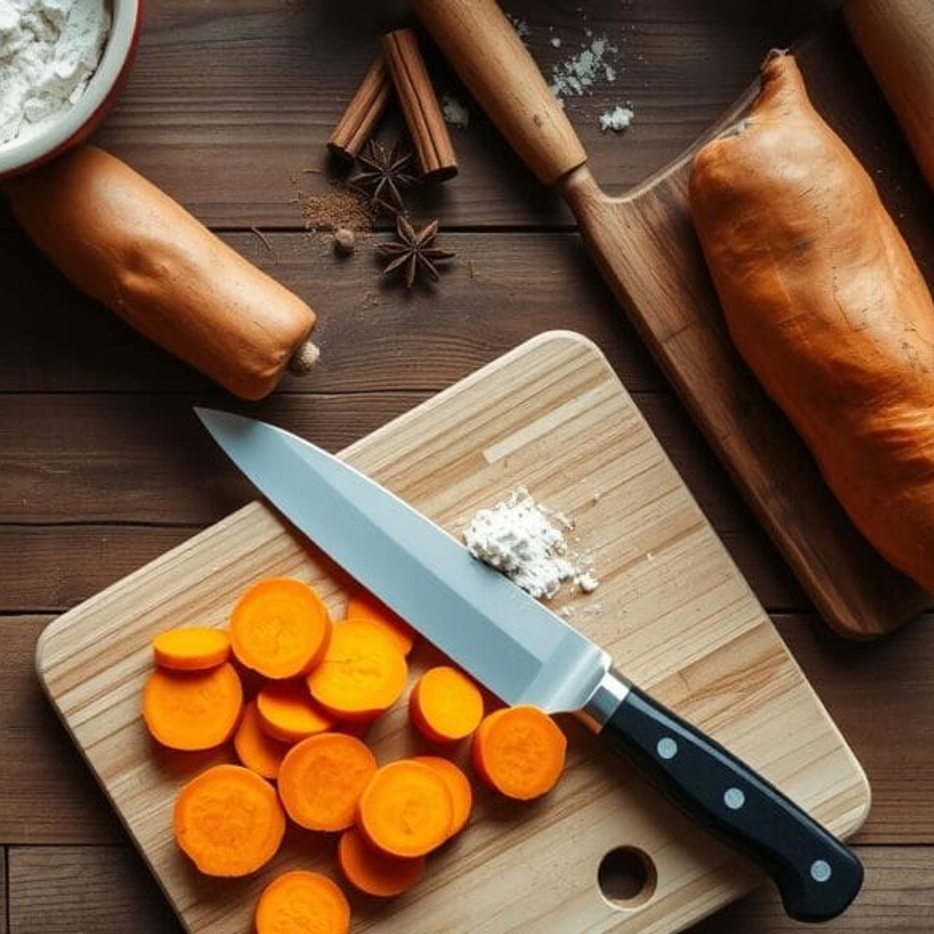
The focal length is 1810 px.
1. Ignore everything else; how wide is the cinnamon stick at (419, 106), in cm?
1.5 cm
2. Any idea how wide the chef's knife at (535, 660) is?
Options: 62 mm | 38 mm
38 mm
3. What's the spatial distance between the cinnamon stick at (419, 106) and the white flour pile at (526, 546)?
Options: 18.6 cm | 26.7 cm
18.6 cm
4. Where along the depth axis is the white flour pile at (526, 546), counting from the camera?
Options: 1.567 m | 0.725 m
0.725 m
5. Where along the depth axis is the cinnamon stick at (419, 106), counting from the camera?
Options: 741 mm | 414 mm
741 mm
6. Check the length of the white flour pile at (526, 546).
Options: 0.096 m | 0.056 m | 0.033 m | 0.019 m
0.056 m
